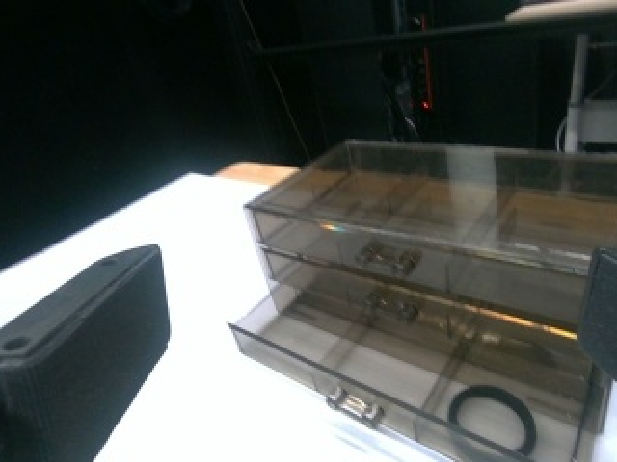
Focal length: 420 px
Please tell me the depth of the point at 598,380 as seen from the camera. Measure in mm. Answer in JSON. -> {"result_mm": 193}
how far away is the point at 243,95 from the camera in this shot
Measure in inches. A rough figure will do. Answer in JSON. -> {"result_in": 52}
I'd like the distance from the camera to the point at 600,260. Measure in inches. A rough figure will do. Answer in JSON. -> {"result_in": 3}
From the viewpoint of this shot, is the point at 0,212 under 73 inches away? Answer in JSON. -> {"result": true}
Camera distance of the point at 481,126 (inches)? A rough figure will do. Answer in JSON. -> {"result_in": 78}
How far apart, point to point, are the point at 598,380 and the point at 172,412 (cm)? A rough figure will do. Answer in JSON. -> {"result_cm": 25}
